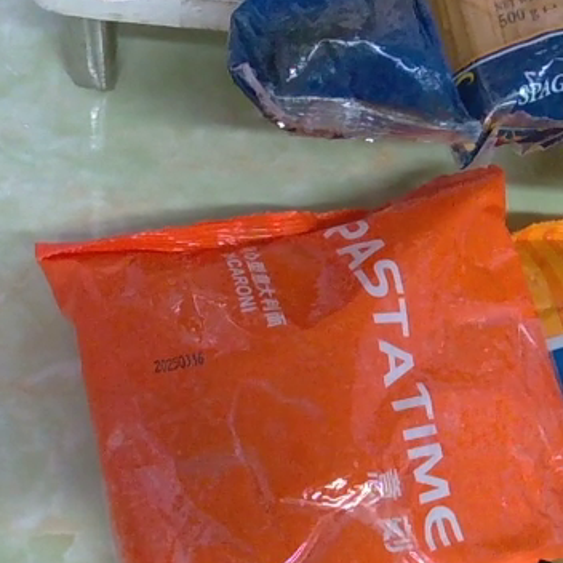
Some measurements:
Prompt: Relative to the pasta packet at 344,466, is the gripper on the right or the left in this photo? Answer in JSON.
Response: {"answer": "left"}

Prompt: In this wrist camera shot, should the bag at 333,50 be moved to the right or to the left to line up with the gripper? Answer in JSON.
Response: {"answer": "left"}

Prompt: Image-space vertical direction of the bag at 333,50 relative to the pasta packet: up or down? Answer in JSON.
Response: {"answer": "up"}

